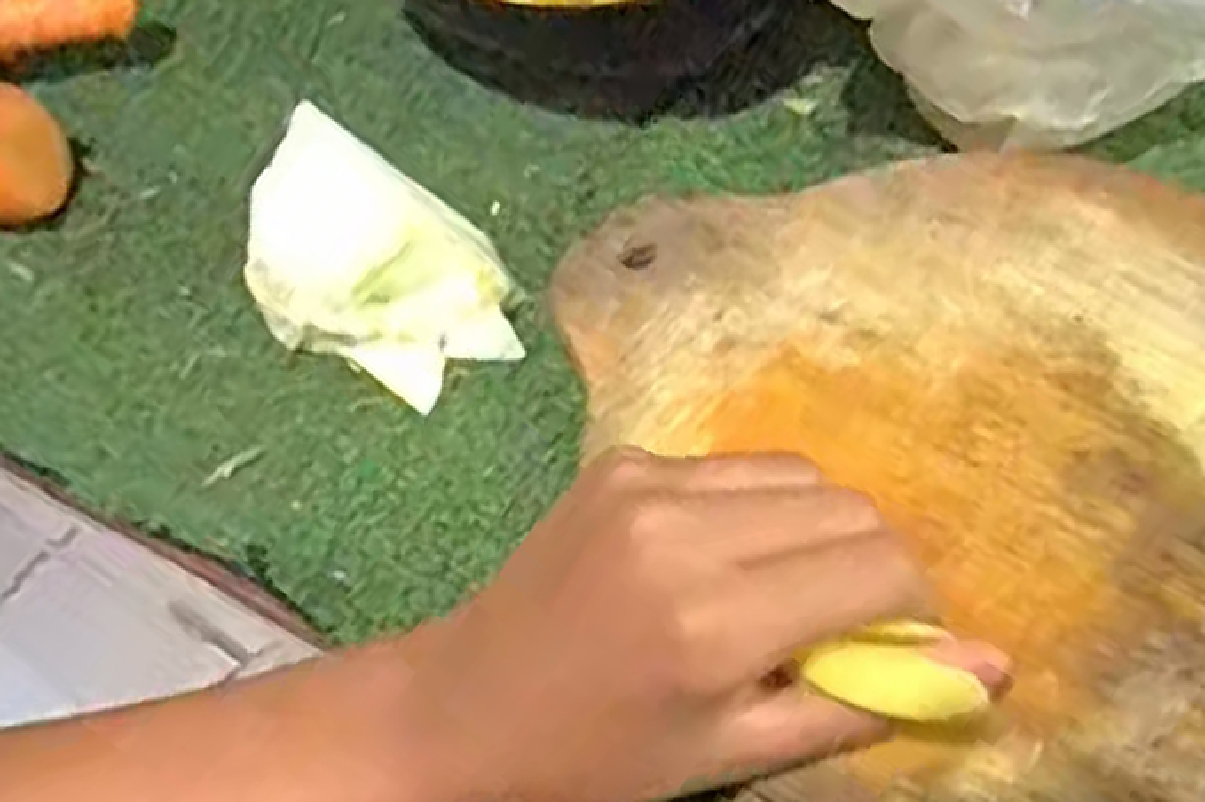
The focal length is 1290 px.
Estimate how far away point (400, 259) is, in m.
0.372
